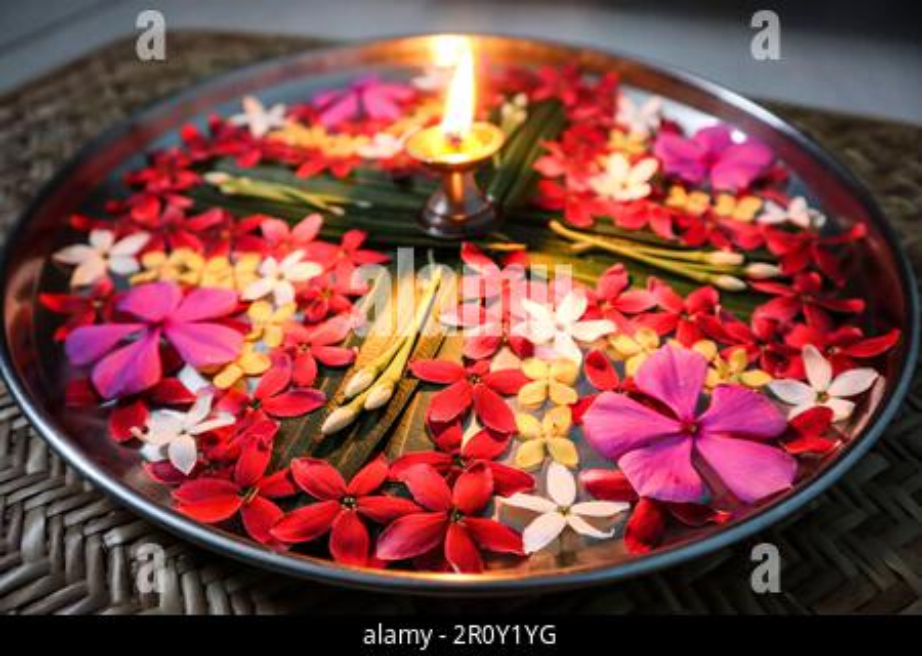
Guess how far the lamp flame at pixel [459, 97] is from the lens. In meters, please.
0.354 m
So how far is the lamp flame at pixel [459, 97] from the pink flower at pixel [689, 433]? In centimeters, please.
11.8 cm
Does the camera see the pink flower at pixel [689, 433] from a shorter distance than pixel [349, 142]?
Yes
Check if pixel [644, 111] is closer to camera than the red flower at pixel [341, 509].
No
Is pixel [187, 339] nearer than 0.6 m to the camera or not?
Yes
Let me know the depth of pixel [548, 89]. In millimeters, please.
427 mm
